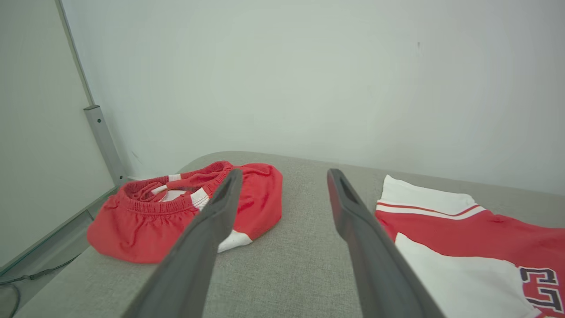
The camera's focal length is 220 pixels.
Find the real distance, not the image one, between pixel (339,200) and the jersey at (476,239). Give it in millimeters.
That's roughly 281 mm.

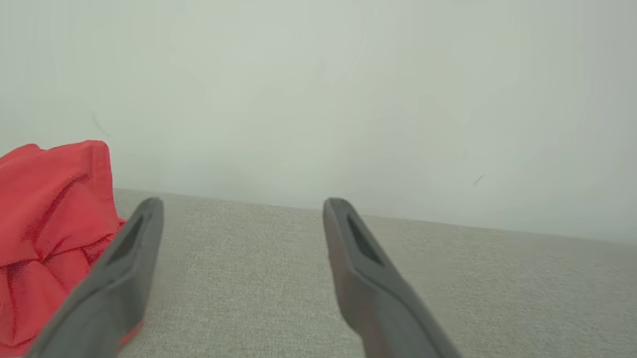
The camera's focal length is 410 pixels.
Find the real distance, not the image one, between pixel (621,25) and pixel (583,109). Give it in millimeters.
That's roughly 110 mm.

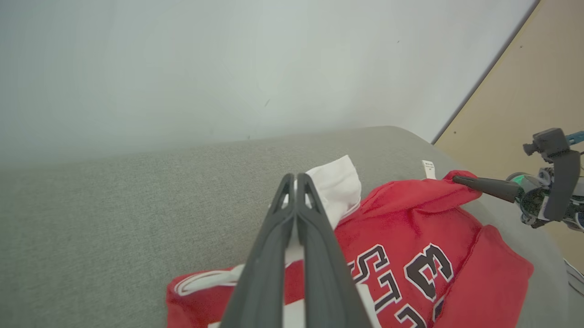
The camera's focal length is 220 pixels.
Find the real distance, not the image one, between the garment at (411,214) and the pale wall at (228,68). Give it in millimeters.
That's roughly 375 mm.

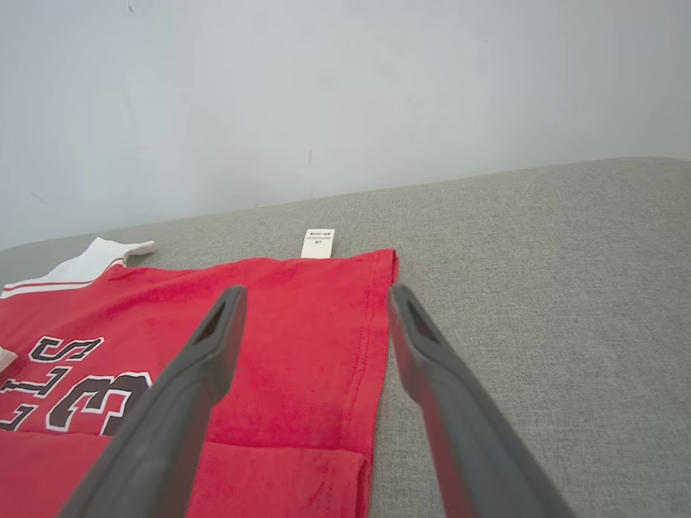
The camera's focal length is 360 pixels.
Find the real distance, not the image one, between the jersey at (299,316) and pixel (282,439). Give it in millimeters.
That's roughly 83 mm.

